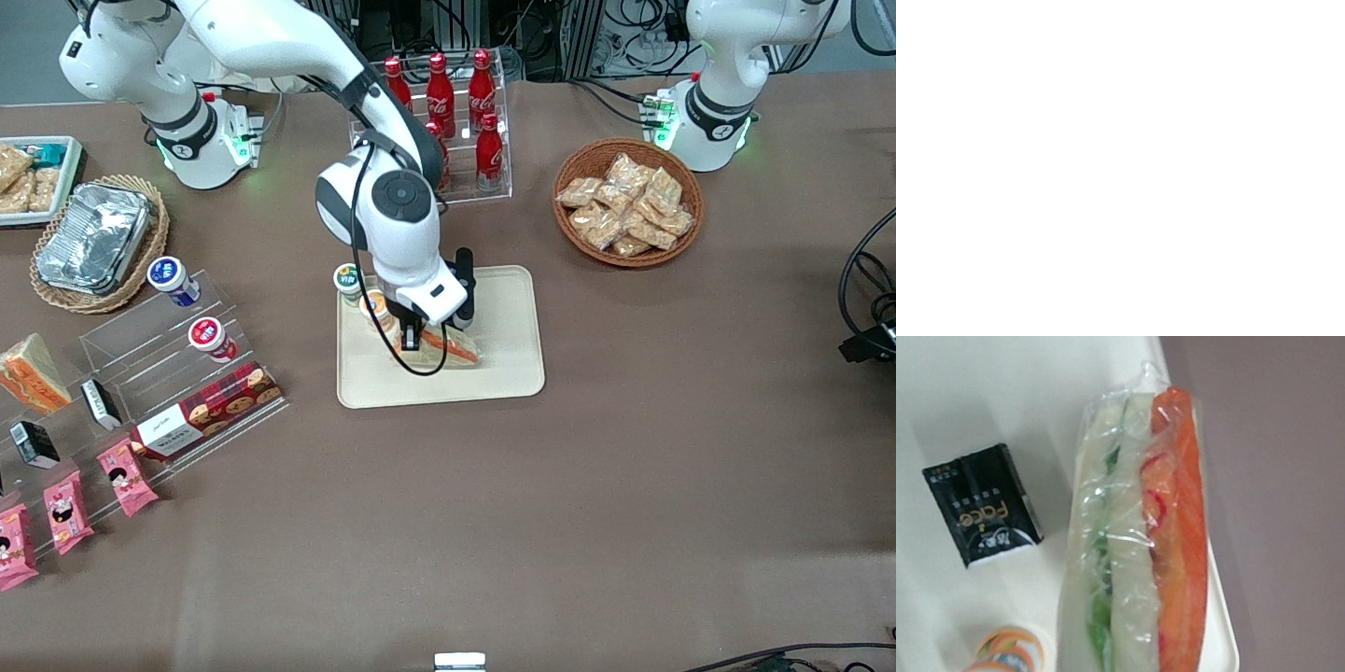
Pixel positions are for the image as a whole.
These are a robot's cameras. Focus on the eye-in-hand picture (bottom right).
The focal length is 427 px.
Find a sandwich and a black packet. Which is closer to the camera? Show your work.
Sandwich: pixel (1138, 552), depth ≈ 10.3 cm
Black packet: pixel (982, 505), depth ≈ 27.7 cm
Depths: 10.3 < 27.7
Answer: sandwich
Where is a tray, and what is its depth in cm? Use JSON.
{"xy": [943, 354], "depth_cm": 28.7}
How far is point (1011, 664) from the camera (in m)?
0.273
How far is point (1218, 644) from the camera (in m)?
0.349
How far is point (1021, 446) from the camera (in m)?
0.303
